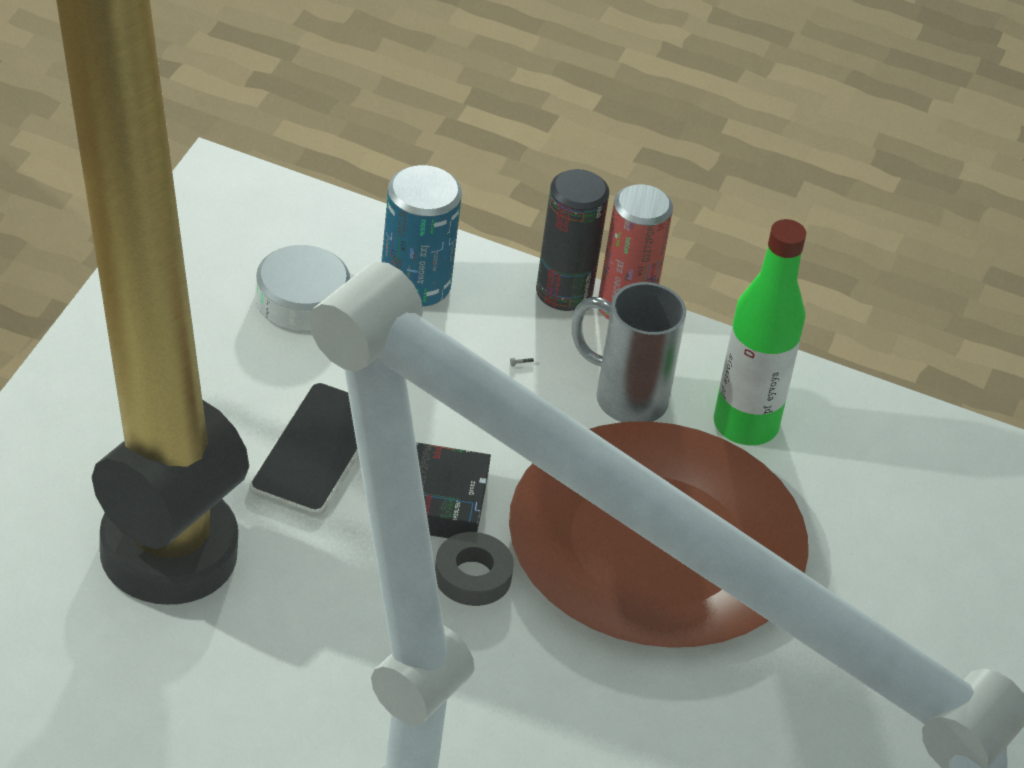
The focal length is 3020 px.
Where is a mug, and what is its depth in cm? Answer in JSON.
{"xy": [635, 349], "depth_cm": 261.5}
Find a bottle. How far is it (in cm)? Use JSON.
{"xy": [763, 343], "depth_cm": 258.5}
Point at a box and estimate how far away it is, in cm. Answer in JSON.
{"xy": [452, 488], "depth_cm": 256.8}
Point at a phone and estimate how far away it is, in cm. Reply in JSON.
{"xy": [310, 453], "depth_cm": 260.5}
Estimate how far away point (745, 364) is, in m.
2.61
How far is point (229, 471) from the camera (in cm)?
243.8
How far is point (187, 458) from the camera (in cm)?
240.1
